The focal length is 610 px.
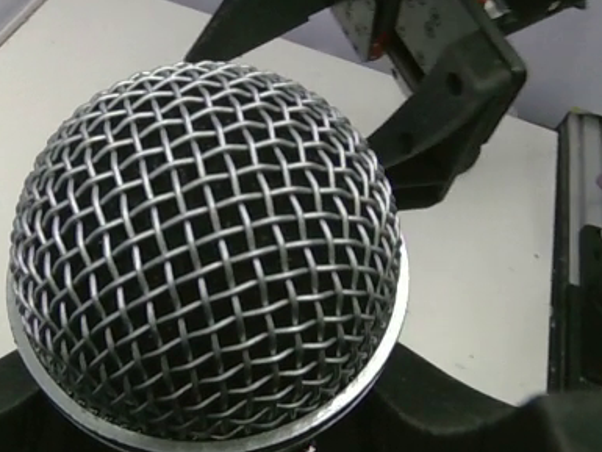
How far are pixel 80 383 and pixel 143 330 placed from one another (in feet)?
0.056

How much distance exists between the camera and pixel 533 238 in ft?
2.363

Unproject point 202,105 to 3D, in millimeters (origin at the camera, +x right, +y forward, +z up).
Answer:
(-13, 77, 15)

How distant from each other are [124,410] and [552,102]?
893mm

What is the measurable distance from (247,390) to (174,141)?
0.031m

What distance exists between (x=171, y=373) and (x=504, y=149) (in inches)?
30.90

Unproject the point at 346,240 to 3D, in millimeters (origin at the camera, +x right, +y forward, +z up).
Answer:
(5, 76, -2)

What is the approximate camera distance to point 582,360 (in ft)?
2.055

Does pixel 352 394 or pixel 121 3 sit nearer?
pixel 352 394

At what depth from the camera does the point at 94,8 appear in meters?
0.804

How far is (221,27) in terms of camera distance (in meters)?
0.283

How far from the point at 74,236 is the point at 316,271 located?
0.029 m

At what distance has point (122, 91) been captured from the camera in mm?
80

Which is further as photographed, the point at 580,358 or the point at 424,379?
the point at 580,358

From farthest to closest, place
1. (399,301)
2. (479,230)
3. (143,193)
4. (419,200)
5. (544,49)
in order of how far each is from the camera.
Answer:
1. (544,49)
2. (479,230)
3. (419,200)
4. (399,301)
5. (143,193)

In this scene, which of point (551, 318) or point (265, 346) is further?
point (551, 318)

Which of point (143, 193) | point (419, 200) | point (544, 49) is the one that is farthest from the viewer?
point (544, 49)

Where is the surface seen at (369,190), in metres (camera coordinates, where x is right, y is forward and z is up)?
(0.009, 0.082, 0.005)

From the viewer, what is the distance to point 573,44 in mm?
791

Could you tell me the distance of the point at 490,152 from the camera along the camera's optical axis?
78.9 centimetres

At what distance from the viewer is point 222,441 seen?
79mm

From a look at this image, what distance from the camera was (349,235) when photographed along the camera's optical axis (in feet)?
0.252

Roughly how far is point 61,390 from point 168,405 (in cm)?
1.8
